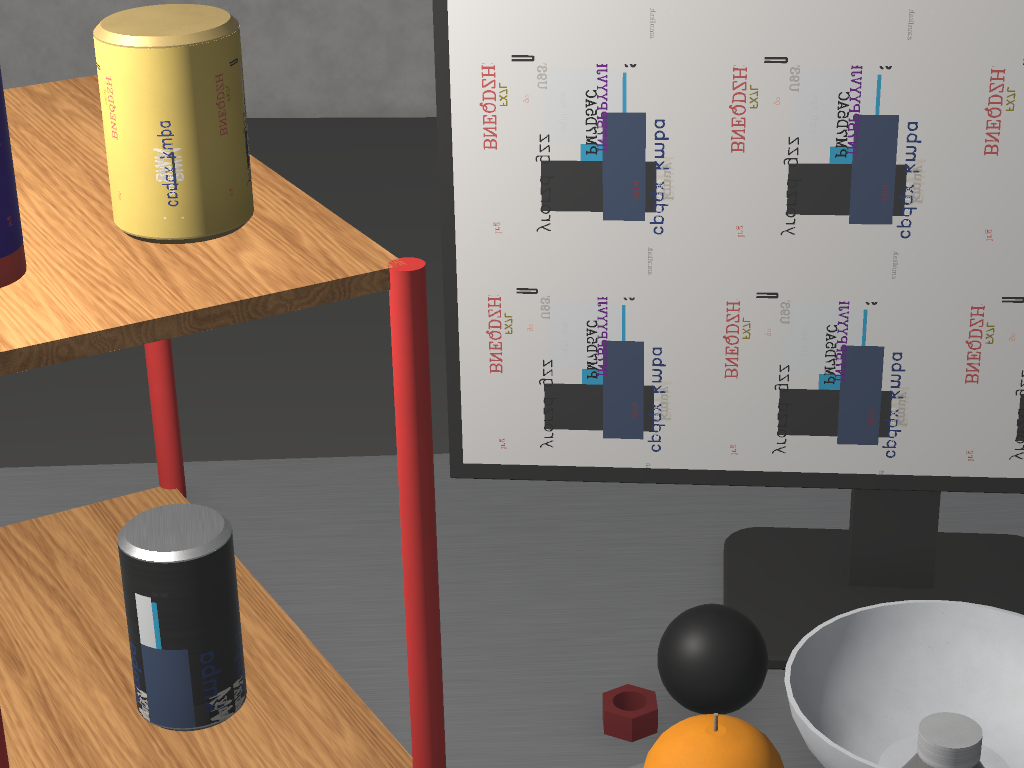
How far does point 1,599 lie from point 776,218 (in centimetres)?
56.8

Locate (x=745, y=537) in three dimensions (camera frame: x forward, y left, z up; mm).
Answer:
(1382, -162, -107)

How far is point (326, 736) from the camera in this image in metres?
1.17

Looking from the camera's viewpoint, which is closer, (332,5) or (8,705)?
(8,705)

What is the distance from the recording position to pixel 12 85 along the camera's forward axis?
174.89 inches

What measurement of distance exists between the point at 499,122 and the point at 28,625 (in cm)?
44.9

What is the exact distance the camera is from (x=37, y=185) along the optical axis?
1.12m

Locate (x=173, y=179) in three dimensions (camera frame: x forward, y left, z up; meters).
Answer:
(1.015, 0.173, 0.104)

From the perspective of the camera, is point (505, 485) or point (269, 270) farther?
point (505, 485)

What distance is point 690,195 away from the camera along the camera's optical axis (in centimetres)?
120.5

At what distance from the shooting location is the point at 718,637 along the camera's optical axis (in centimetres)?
117.1

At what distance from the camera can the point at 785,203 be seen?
120.1cm

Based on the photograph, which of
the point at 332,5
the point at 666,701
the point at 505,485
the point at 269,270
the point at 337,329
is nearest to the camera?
the point at 269,270

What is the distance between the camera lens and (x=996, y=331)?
1223 mm

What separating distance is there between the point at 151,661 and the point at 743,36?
0.50 m

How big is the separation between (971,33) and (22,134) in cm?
56.9

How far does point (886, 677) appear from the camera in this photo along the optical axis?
1195 millimetres
